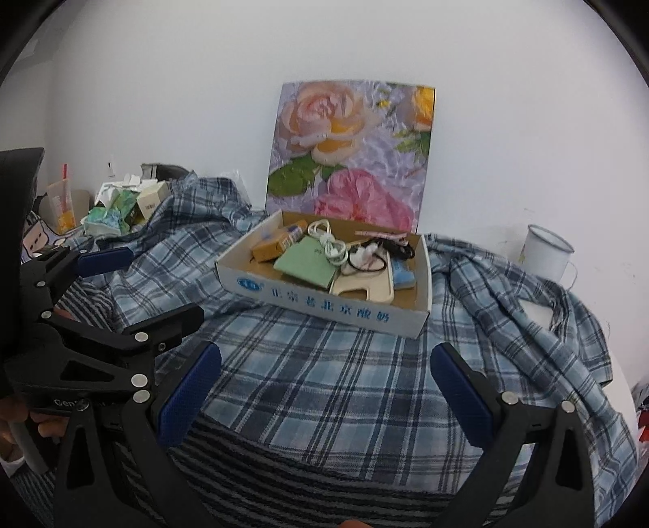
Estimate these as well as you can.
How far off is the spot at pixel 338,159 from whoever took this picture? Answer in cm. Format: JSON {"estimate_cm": 40.8}
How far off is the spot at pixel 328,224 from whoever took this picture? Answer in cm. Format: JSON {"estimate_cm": 36.0}
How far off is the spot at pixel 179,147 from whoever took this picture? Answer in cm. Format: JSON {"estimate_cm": 55.2}
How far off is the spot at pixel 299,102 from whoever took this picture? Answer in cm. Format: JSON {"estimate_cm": 39.9}
